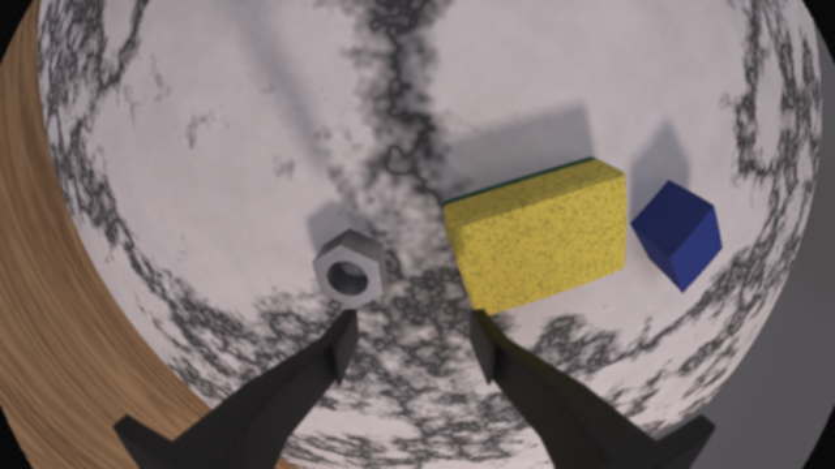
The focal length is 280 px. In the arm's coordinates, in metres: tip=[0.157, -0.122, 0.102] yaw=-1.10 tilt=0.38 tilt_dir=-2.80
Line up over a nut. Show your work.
Nut: pixel (346, 282)
Going straight down, the gripper lands at: (419, 254)
Gap right in the picture: about -0.044 m
Gap up in the picture: about -0.017 m
Picture right, in the arm's axes = (cos(yaw), sin(yaw)) = (cos(-1.10), sin(-1.10)) = (0.454, -0.891)
Picture up, in the arm's axes = (-sin(yaw), cos(yaw)) = (0.891, 0.454)
Move = gap right * picture right + gap up * picture up = -0.044 * (0.454, -0.891) + (-0.017) * (0.891, 0.454) = (-0.035, 0.031) m
New position = tip + move = (0.157, -0.122) + (-0.035, 0.031) = (0.122, -0.091) m
Length of the move = sqrt((-0.035)^2 + 0.031^2) = 0.047 m
Already lined up (within 0.02 m)? 0.047 >= 0.02, so no
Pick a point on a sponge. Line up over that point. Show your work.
Sponge: pixel (539, 233)
Going straight down, the gripper lands at: (419, 254)
Gap right in the picture: about 0.057 m
Gap up in the picture: about 0.033 m
Picture right, in the arm's axes = (cos(yaw), sin(yaw)) = (cos(-1.10), sin(-1.10)) = (0.454, -0.891)
Picture up, in the arm's axes = (-sin(yaw), cos(yaw)) = (0.891, 0.454)
Move = gap right * picture right + gap up * picture up = 0.057 * (0.454, -0.891) + 0.033 * (0.891, 0.454) = (0.055, -0.036) m
New position = tip + move = (0.157, -0.122) + (0.055, -0.036) = (0.212, -0.158) m
Length of the move = sqrt(0.055^2 + (-0.036)^2) = 0.066 m
Already lined up (within 0.02 m)? 0.066 >= 0.02, so no
